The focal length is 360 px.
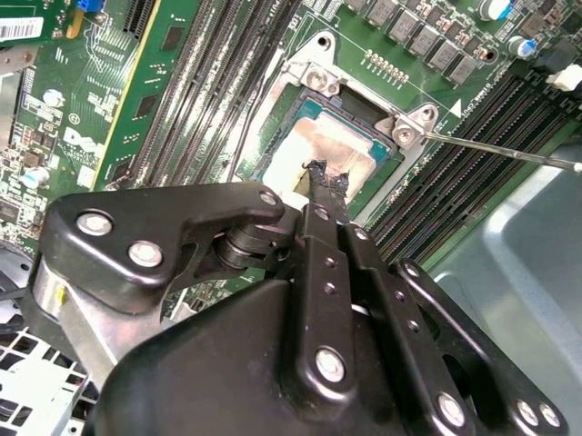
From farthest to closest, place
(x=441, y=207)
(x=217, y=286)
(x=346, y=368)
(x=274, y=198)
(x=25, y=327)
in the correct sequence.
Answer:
(x=25, y=327) → (x=217, y=286) → (x=441, y=207) → (x=274, y=198) → (x=346, y=368)

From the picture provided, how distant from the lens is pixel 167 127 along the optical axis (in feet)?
0.540

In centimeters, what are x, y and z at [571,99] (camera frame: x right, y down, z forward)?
(11.3, -4.7, 14.4)

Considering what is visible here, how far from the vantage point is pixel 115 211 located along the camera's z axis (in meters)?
0.074

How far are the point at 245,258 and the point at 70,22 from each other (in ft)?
0.374

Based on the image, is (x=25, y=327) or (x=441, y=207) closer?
(x=441, y=207)

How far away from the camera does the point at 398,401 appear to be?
0.230 ft

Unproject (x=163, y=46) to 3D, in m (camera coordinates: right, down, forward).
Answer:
(-0.046, -0.062, 0.131)

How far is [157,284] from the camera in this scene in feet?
0.217

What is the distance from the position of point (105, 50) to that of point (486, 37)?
0.158 metres

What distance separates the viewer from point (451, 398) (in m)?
0.068

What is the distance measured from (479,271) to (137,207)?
164mm

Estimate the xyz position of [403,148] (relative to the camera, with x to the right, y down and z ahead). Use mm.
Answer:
(53, -31, 167)

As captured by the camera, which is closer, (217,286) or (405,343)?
(405,343)

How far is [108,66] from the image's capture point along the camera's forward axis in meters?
0.156

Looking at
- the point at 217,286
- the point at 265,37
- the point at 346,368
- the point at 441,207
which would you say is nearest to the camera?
the point at 346,368

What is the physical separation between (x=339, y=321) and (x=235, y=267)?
0.046 meters

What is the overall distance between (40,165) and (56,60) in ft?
0.184

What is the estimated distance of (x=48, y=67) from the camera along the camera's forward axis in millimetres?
156

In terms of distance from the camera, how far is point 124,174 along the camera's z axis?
170 millimetres

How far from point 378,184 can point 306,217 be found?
0.076m

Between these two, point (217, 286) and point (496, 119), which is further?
point (217, 286)

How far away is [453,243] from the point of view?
0.196m
